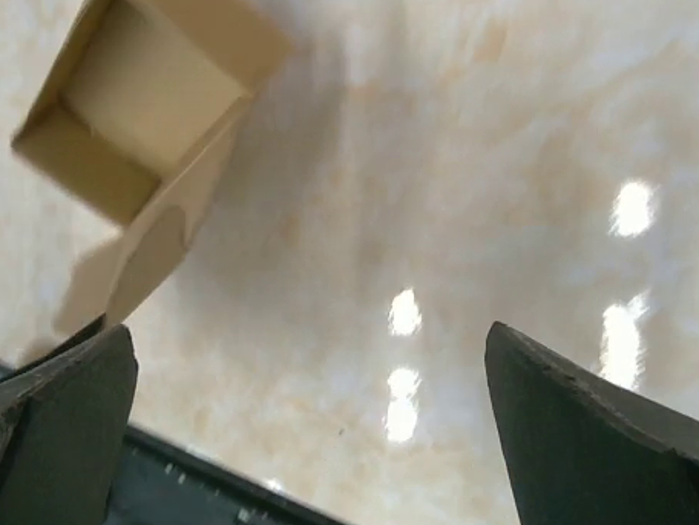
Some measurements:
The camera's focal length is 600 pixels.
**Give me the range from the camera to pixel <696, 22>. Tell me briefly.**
The camera's distance to pixel <696, 22> comes out to 240 mm.

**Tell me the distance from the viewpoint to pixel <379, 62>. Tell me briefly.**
Looking through the camera, pixel <379, 62> is about 326 mm away.

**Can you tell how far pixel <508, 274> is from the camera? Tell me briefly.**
Along the camera's viewing axis, pixel <508, 274> is 295 mm out.

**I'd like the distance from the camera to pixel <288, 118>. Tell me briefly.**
The camera's distance to pixel <288, 118> comes out to 367 mm.

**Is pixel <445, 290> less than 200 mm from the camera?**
no

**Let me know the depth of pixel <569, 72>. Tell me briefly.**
In camera coordinates, pixel <569, 72> has a depth of 270 mm.

